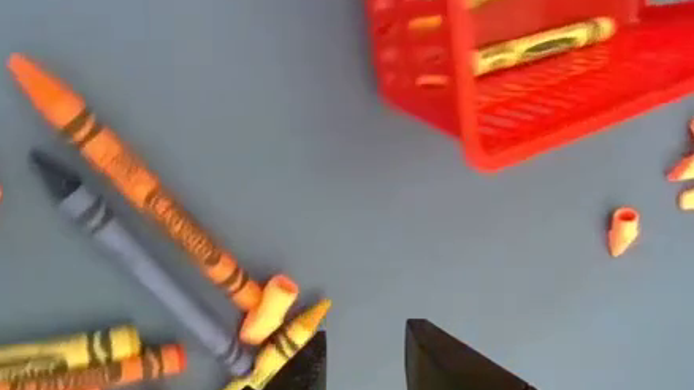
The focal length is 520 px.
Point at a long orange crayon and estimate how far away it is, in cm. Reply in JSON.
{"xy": [59, 105], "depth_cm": 12.4}
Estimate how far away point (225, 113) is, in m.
0.150
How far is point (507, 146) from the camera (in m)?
0.126
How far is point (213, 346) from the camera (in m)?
0.168
